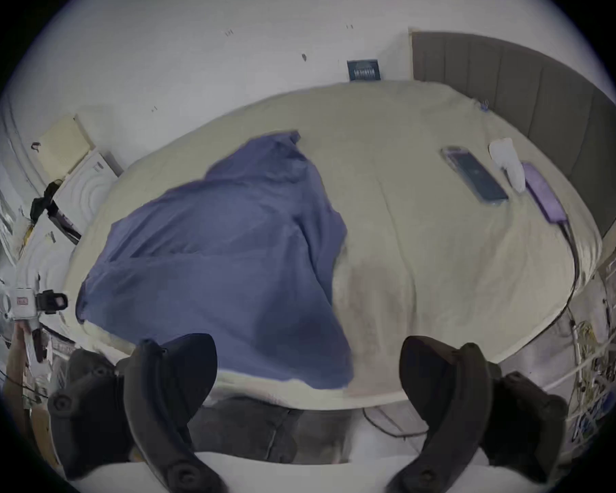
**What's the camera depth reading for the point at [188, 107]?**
829 mm or so.

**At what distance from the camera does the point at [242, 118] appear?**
Roughly 637 mm from the viewpoint.

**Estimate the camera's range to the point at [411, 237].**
206 mm or so.

